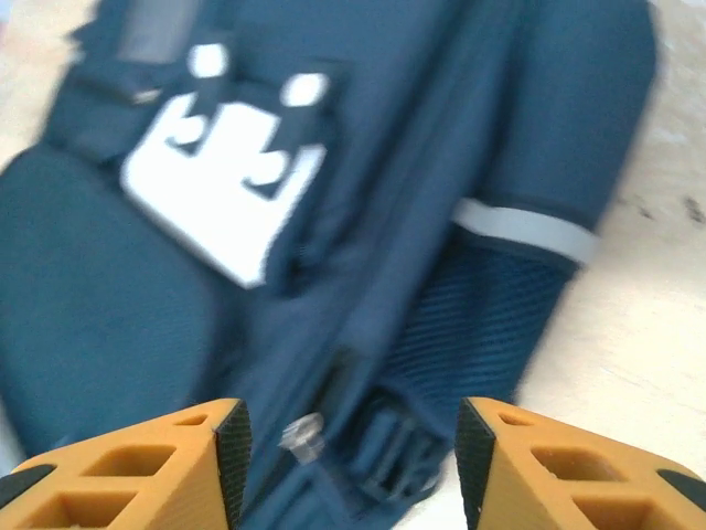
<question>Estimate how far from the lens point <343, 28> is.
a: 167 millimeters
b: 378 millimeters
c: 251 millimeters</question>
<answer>a</answer>
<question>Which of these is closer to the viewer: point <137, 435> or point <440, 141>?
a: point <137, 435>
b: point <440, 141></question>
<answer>a</answer>
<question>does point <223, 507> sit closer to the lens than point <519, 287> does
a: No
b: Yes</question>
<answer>b</answer>
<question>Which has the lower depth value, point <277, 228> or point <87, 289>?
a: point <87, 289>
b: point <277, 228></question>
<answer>b</answer>
